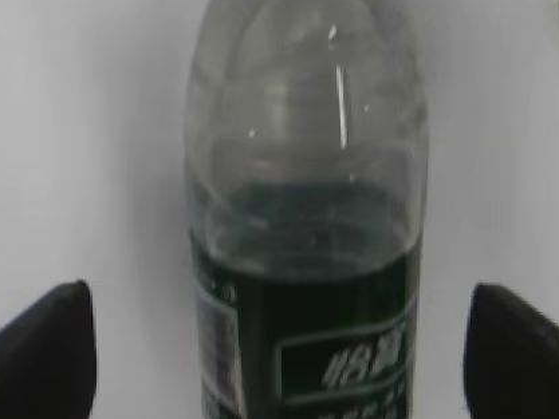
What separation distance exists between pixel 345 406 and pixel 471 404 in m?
0.05

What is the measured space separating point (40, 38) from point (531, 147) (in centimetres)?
14.4

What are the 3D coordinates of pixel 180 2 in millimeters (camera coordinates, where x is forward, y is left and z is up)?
(170, 26, 55)

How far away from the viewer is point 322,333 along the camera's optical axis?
0.15 meters

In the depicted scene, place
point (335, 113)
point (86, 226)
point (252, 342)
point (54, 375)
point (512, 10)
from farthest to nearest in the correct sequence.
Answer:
point (86, 226) > point (512, 10) > point (252, 342) > point (335, 113) > point (54, 375)

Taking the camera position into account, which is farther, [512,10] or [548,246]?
[548,246]

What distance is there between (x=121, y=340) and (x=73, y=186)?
0.06 m

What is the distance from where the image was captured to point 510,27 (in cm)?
18.1

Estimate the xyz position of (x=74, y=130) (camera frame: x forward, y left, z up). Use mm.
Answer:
(185, 58, 22)

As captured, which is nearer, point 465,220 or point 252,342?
point 252,342

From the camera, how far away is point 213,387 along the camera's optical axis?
0.18 metres

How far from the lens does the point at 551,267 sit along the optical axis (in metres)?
0.22

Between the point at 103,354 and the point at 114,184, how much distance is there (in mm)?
63

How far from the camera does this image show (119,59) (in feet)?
0.58

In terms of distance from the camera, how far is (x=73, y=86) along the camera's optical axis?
0.587ft

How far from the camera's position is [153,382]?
23.0cm

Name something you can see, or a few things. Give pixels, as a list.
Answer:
- water bottle [304, 220]

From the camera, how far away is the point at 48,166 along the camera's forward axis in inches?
7.46
